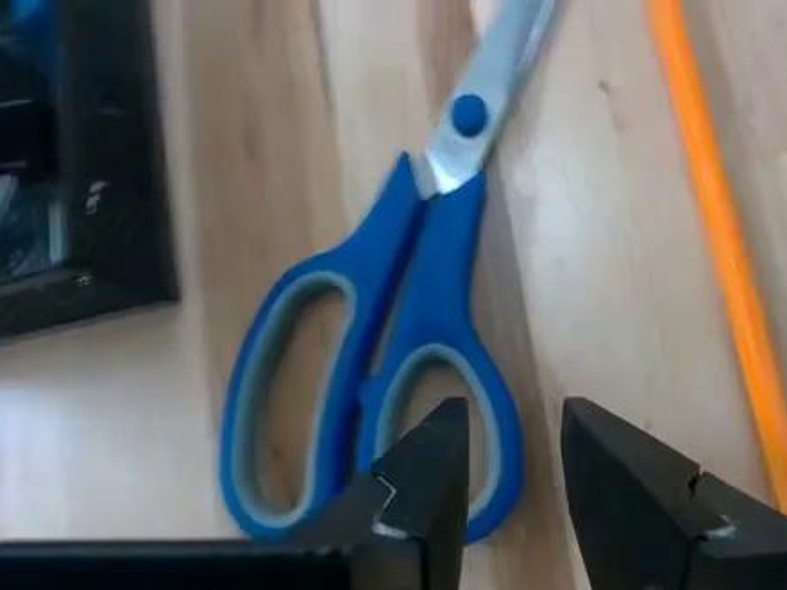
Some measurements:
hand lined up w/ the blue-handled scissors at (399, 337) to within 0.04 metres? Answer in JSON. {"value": true}
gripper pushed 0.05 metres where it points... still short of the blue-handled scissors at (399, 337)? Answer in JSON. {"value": false}
